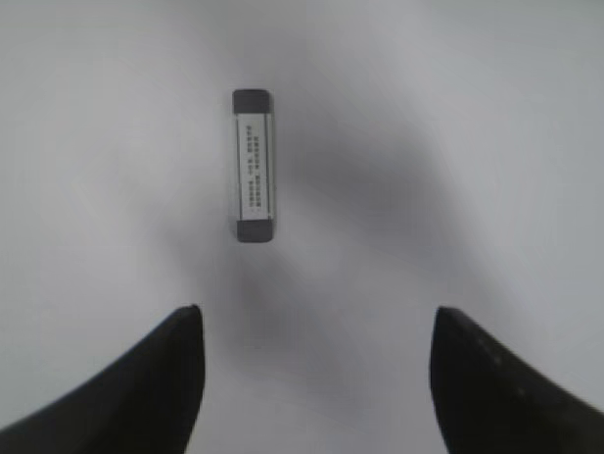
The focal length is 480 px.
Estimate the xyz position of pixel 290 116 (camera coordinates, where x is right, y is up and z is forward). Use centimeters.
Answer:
(-0.5, 4.8, 20.6)

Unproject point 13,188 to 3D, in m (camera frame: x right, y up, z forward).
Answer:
(-0.116, 0.015, 0.196)

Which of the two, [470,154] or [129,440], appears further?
[470,154]

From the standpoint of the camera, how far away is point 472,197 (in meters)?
0.223

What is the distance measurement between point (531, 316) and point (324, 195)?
118 millimetres

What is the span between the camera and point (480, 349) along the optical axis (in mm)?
95

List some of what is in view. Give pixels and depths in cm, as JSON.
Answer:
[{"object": "eraser", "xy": [254, 167], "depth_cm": 19.8}]

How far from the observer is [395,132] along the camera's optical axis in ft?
0.701

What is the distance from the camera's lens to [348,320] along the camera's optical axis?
223mm

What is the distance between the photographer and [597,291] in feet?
0.782

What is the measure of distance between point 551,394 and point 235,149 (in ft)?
0.483

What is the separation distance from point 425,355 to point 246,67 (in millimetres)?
155

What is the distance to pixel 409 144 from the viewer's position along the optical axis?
0.706 ft

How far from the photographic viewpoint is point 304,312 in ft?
0.720

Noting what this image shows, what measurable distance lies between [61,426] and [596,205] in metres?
0.241

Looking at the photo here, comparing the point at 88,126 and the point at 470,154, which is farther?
the point at 470,154

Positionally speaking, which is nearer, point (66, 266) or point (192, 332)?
point (192, 332)

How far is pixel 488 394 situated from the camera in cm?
8.7
